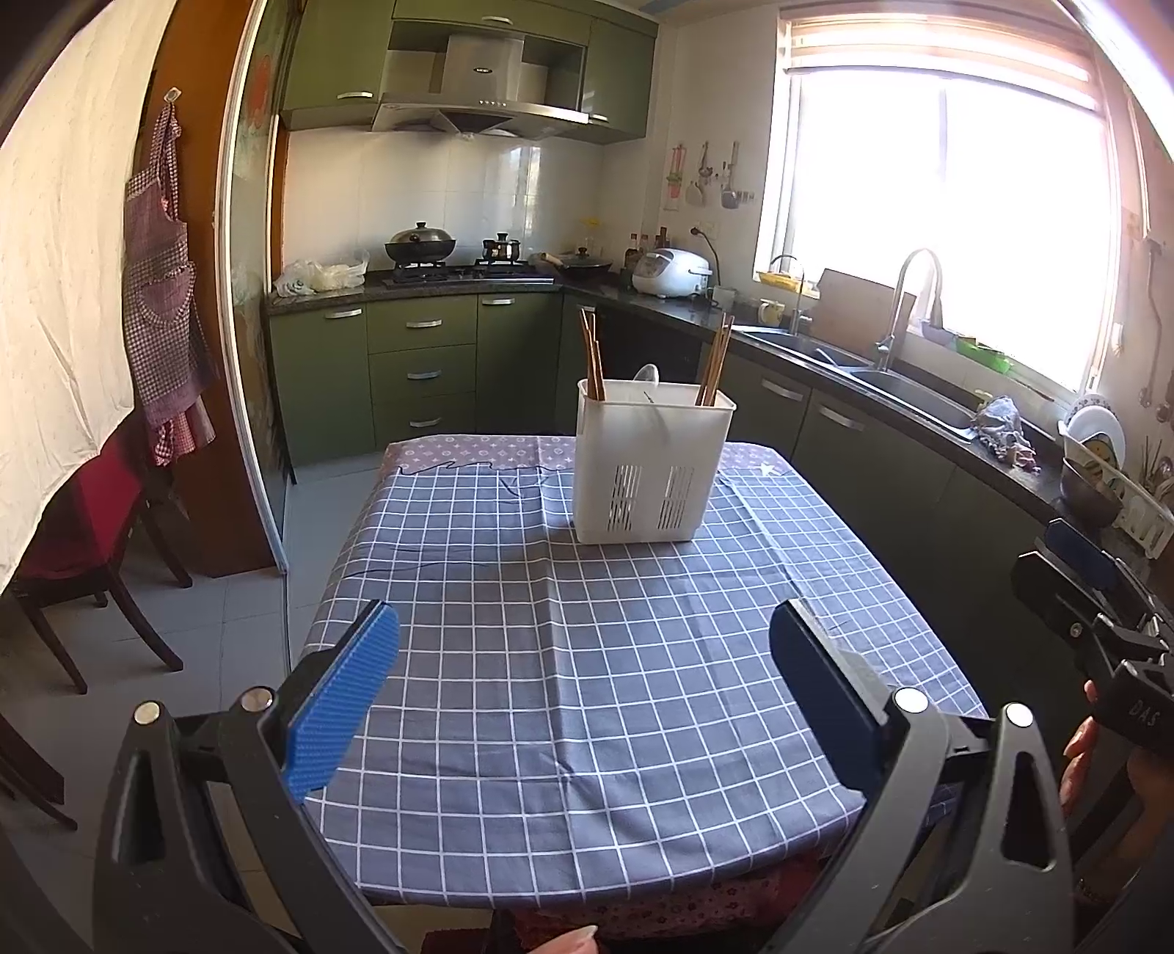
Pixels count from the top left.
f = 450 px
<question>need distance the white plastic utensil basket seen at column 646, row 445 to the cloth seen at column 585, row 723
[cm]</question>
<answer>Looks like 24.2 cm.</answer>
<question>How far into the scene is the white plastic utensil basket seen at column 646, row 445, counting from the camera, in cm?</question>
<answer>40.6 cm or so.</answer>
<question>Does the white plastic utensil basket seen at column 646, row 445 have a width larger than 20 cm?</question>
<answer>No</answer>
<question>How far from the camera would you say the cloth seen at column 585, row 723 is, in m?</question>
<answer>I'd say 0.285 m.</answer>
